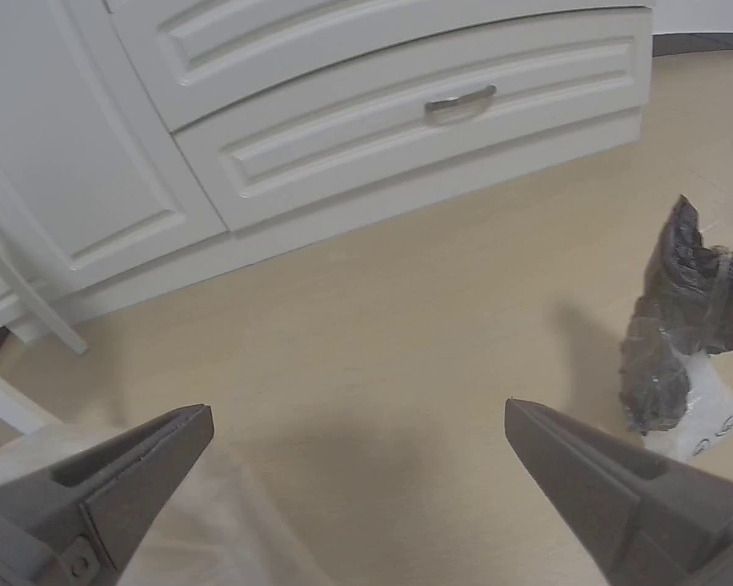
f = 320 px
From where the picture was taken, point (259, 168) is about 0.421 m away.
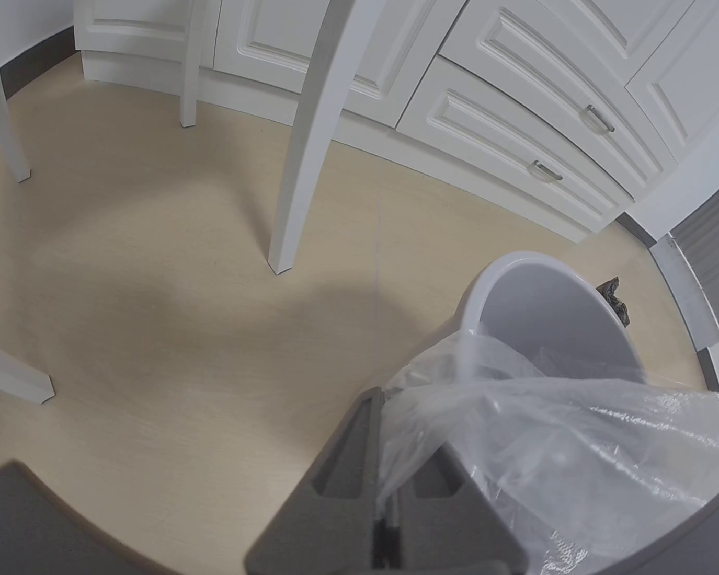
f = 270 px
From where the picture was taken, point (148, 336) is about 0.267 m away.
